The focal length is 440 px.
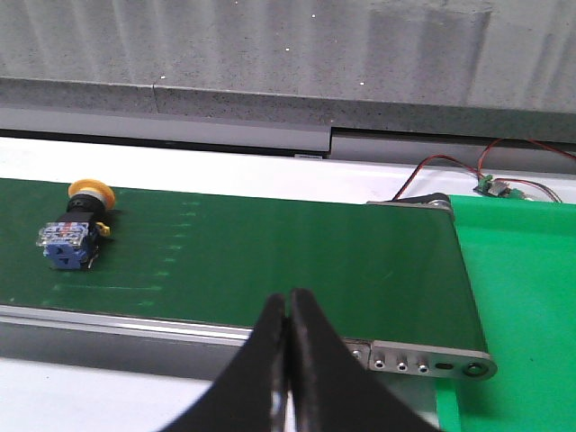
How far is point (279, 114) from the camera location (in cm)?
56.1

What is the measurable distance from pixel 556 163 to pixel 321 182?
0.304 metres

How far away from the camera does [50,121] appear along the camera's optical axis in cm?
61.8

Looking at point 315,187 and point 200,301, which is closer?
point 200,301

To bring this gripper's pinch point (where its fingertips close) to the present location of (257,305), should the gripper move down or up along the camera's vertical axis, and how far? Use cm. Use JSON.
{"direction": "down", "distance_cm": 4.2}

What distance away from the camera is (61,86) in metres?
0.574

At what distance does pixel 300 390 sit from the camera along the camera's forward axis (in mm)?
85

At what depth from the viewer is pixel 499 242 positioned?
47.5 cm

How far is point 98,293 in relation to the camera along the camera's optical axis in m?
0.336

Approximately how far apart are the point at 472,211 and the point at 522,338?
0.149 metres

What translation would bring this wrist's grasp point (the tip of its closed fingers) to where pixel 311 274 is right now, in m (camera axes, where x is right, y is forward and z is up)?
(0.018, 0.235, -0.022)

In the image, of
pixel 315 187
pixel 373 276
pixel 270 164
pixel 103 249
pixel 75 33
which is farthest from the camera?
pixel 75 33

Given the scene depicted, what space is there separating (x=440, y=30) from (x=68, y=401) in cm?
74.9

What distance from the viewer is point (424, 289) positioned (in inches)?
13.30

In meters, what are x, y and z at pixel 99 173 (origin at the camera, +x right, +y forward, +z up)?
(-0.242, 0.580, 0.042)

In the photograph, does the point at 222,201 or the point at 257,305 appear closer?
the point at 257,305

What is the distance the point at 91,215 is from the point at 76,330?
3.70 inches

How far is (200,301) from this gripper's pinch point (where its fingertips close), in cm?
22.7

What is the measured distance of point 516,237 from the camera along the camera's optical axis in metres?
0.481

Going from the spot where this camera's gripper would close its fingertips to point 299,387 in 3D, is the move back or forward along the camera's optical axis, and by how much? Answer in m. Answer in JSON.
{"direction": "back", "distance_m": 0.030}

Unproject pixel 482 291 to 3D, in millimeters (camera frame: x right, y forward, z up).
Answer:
(187, 422, -81)

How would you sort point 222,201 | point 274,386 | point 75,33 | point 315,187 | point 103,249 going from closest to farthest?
point 274,386 < point 103,249 < point 222,201 < point 315,187 < point 75,33

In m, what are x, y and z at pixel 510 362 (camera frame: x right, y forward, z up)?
(0.182, 0.361, -0.126)

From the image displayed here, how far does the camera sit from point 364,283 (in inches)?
13.52

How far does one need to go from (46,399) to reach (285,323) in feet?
1.089

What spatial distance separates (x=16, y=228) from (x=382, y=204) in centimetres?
33.1

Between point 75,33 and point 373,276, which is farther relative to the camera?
point 75,33
